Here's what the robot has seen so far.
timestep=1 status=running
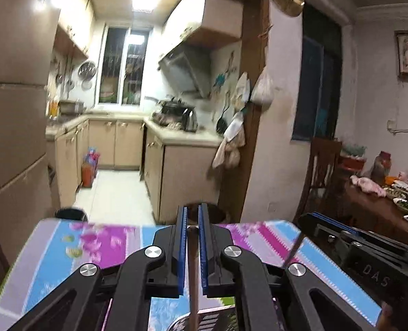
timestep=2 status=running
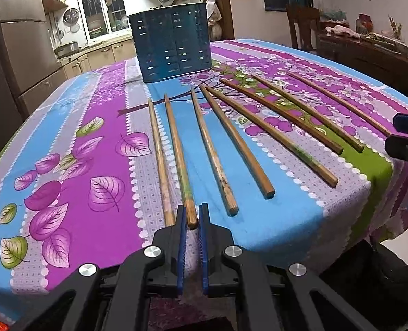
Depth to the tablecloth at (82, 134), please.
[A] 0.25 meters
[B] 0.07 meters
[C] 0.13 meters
A
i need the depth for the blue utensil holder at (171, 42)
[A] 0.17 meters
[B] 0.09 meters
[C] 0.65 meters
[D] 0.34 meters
D
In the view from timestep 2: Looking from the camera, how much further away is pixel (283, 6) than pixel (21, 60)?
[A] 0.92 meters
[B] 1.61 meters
A
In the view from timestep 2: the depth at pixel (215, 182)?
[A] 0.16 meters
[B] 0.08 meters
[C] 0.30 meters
A
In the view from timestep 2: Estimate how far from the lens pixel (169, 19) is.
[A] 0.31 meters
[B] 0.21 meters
A
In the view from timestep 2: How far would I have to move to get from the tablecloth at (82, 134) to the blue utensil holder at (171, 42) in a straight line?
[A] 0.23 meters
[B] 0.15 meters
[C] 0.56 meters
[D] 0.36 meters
A
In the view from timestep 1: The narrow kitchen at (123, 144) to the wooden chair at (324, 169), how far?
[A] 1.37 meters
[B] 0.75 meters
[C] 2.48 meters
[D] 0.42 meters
C
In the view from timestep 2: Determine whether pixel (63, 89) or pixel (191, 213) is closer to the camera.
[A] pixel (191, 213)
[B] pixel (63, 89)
A
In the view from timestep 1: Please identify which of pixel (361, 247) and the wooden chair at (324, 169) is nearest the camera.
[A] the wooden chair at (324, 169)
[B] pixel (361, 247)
B
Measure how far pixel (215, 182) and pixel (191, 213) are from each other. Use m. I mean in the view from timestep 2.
0.03 meters
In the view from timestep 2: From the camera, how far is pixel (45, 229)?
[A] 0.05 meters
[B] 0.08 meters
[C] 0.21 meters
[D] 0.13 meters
D
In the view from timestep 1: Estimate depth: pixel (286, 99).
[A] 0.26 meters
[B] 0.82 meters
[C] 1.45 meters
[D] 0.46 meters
C
